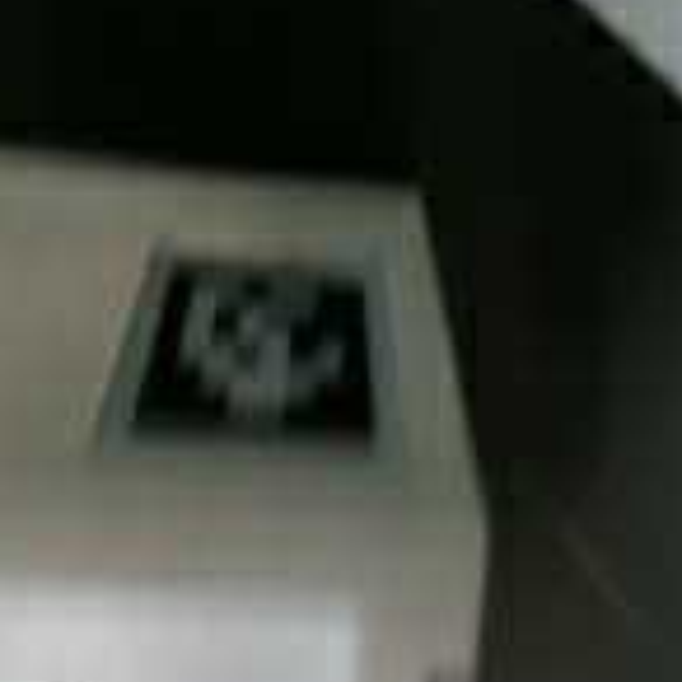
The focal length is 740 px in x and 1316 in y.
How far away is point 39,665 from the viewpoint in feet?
0.364

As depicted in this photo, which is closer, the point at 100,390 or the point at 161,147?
the point at 100,390

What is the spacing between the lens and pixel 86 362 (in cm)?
8.2

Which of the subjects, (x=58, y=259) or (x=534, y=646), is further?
(x=534, y=646)

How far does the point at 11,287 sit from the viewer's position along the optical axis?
89mm

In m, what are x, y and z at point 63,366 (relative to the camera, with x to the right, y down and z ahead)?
(-0.031, 0.002, 0.081)

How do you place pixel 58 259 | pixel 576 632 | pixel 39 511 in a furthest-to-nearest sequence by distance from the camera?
pixel 576 632, pixel 58 259, pixel 39 511

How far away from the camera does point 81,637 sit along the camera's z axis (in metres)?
0.111

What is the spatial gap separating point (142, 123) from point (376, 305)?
0.038 m

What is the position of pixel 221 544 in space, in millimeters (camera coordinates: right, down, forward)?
(-12, 11, 72)

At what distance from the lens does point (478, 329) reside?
0.364 ft

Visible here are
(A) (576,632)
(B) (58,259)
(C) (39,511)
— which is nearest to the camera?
(C) (39,511)

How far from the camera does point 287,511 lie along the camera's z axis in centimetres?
7.2

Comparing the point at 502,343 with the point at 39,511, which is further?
the point at 502,343

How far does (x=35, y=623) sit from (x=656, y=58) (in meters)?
0.100

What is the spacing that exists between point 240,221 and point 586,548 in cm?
6.3

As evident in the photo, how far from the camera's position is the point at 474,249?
10.9 cm

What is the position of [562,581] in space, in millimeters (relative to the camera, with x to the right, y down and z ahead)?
(36, 22, 120)

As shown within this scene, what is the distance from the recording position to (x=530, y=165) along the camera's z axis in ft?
0.348

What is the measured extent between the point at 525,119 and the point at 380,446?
4.2 cm

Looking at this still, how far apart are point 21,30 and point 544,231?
2.95 inches

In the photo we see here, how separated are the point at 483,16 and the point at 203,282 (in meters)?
0.043

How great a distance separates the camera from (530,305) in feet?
0.362
